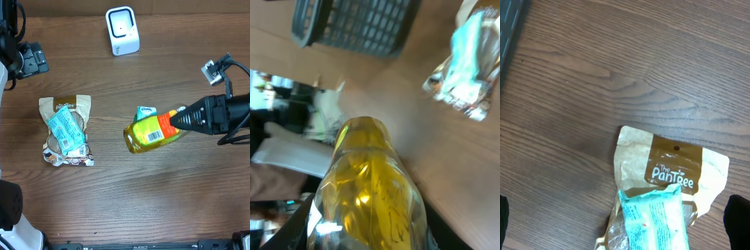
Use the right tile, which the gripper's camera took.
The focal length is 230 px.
The along-axis distance from the fingertips to the brown snack bag @ <675, 170> works out to 15.8 cm.
For alignment with the brown snack bag @ <675, 170>, the direction of travel is right.
